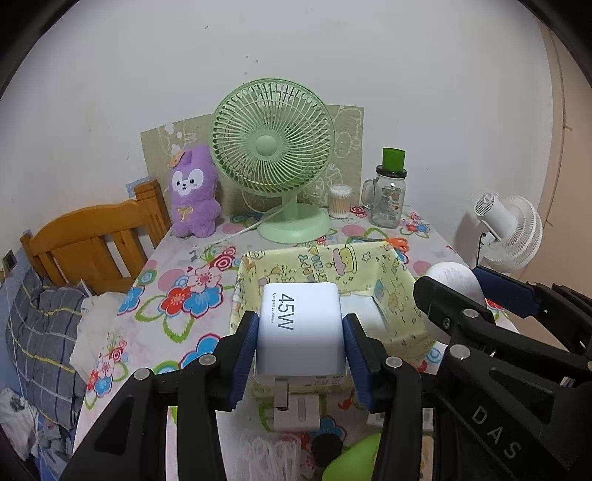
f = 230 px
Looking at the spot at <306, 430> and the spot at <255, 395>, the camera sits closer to the spot at <306, 430>.
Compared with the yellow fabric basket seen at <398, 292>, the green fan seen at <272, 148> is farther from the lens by 2.7 inches.
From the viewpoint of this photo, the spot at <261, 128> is 12.1 inches away.
